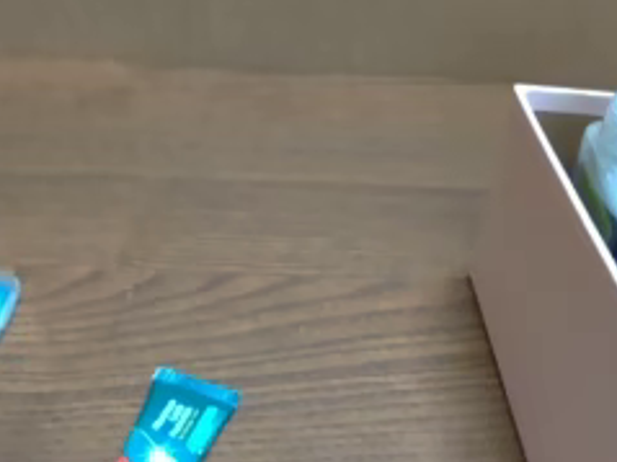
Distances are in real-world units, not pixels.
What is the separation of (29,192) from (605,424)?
12.44 inches

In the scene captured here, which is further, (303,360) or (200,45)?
(200,45)

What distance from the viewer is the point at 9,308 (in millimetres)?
360

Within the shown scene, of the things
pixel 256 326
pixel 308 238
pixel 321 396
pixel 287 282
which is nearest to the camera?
pixel 321 396

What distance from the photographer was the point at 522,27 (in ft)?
1.997

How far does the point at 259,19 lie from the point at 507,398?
345mm

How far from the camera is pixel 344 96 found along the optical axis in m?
0.586

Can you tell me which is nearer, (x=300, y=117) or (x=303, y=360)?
(x=303, y=360)

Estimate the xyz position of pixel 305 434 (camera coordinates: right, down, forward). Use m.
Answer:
(-0.001, 0.077, 0.325)

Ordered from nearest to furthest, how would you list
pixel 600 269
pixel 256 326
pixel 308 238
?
pixel 600 269
pixel 256 326
pixel 308 238

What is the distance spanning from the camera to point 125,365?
0.346m

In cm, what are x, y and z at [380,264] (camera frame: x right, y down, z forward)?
(3.6, 1.6, 42.3)

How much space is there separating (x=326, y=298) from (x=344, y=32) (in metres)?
0.271

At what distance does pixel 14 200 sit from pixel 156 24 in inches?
8.03

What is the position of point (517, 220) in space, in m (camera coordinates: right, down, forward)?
(0.085, -0.005, 0.347)

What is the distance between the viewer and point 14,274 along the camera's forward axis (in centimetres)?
38.7

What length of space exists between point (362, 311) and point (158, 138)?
19.2 cm

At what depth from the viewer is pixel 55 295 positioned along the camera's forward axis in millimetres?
377

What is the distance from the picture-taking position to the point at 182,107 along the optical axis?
0.548 meters

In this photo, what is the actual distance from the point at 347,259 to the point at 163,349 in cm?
11.0

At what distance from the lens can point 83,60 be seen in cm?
59.8

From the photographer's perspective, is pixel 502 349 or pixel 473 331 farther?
pixel 473 331

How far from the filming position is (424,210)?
470mm
